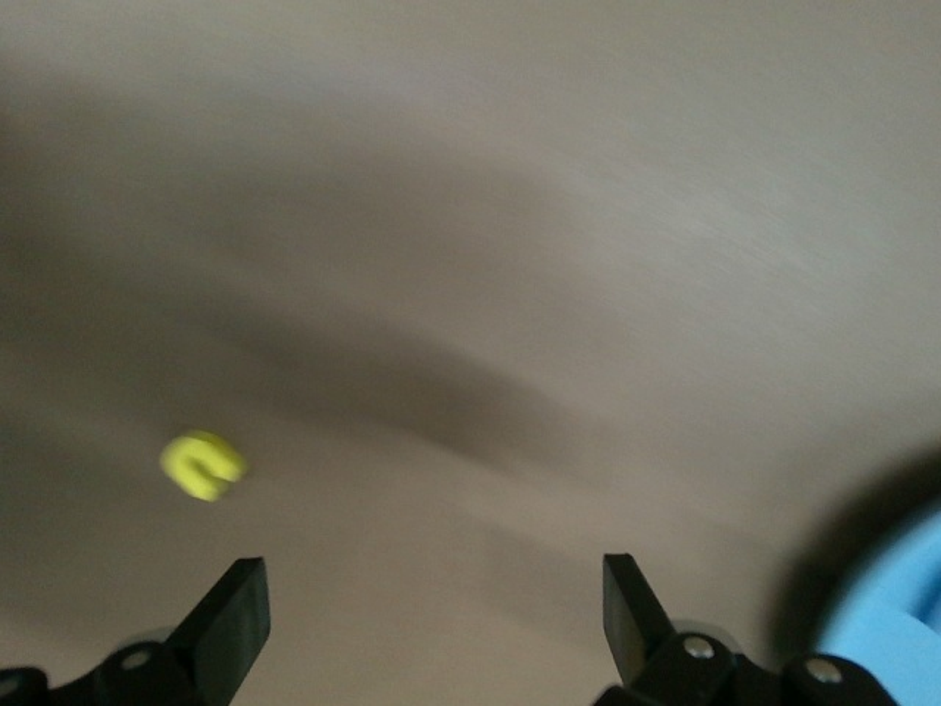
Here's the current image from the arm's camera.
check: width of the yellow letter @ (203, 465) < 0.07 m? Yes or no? yes
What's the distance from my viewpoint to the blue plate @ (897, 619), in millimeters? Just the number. 224
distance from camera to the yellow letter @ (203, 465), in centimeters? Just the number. 23.1
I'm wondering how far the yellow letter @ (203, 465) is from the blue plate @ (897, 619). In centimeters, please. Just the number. 28.5
